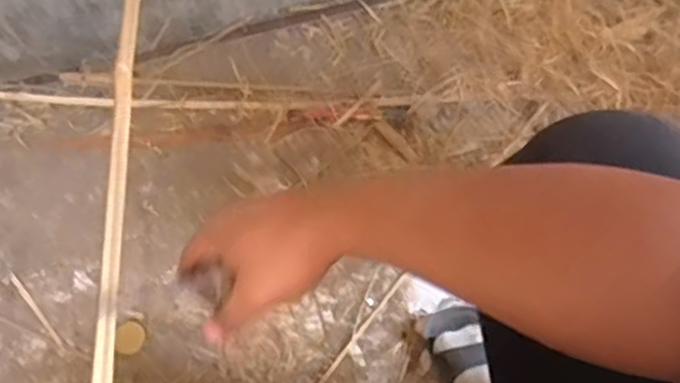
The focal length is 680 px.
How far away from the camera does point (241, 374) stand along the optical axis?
794mm

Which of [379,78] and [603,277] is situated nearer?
[603,277]

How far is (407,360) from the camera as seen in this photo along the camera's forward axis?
78.5cm

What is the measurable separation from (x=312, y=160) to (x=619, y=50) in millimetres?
430

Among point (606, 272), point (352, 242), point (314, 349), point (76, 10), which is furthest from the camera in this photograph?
point (76, 10)

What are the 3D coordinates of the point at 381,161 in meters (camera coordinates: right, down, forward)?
(0.056, -0.040, 0.905)

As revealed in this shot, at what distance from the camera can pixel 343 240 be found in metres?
0.406

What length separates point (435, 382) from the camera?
2.573 feet

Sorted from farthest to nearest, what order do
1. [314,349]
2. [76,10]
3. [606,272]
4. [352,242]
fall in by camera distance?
[76,10]
[314,349]
[352,242]
[606,272]

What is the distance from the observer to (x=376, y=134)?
3.018 ft

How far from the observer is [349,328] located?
0.814m

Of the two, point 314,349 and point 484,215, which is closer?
point 484,215

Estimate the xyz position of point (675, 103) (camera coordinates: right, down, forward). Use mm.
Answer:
(437, -115, 882)

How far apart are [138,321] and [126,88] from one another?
40.3 cm

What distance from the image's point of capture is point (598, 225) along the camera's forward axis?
1.120ft

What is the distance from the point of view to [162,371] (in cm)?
80.0

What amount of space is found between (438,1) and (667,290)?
732 millimetres

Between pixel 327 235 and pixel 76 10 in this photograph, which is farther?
pixel 76 10

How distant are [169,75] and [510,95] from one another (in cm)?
47.9

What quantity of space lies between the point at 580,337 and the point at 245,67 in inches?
27.74

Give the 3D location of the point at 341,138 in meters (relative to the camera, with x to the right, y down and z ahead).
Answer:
(0.002, -0.072, 0.921)

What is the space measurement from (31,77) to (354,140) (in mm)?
480

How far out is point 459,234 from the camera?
1.248 feet
